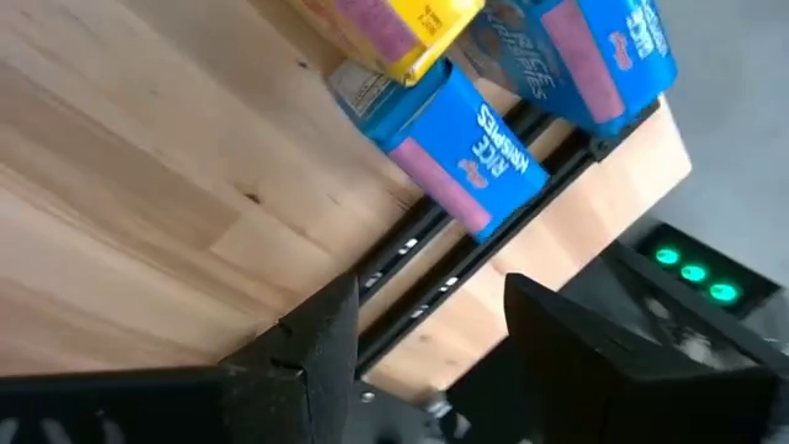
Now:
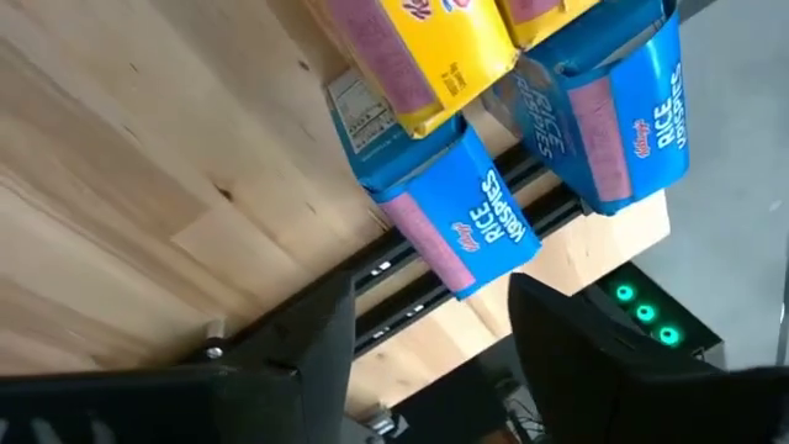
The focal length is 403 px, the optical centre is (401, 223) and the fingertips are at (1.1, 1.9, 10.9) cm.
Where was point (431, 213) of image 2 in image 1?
[437, 154]
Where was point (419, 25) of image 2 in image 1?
out of view
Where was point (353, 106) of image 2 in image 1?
[352, 84]
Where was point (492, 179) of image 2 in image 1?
[486, 113]
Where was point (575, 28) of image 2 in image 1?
out of view
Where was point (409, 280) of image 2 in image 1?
[440, 255]
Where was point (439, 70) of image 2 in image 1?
[415, 13]
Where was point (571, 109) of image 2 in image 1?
[548, 36]
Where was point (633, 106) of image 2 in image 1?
[604, 19]
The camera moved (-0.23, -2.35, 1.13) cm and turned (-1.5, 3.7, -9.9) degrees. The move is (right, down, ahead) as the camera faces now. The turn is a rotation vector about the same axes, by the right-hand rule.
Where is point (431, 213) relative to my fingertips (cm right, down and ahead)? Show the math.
Match in image 1: (437, 154)
Lens distortion: small
With the camera's turn undone = (437, 154) rotated by (1.5, -3.7, 9.9) degrees = (423, 148)
Disparity in y = 148 - 213 = -65 px
Pixels from centre = 148 - 223 = -75 px
Depth = (focal length × move down - pixels from centre × move ahead) / disparity = (403 × (-2.35) - (-75) × 1.13) / (-65) = (-947.05 - (-84.75)) / (-65) = -862.3 / (-65) = 13.3 cm
Right of the camera = (x - centre x) × depth / focal length = (431 - 401) × 13.3 / 403 = 1.0 cm
Down from the camera = (y - centre y) × depth / focal length = (213 - 223) × 13.3 / 403 = -0.3 cm
From the fingertips = (right, down, depth) - fingertips = (1.0, -0.3, 13.3) - (1.1, 1.9, 10.9) = (-0.1, -2.2, 2.4) cm
Would the fingertips close on that exact spot? no
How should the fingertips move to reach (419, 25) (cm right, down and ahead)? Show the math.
Match in image 1: out of view, so can't triangulate
Depth ≈ 9.8 cm
Right of the camera = (x - centre x) × depth / focal length = (419 - 401) × 9.8 / 403 = 0.4 cm
Down from the camera = (y - centre y) × depth / focal length = (25 - 223) × 9.8 / 403 = -4.8 cm
From the fingertips = (right, down, depth) - fingertips = (0.4, -4.8, 9.8) - (1.1, 1.9, 10.9) = (-0.7, -6.7, -1.1) cm
Would the fingertips close on that exact spot? no
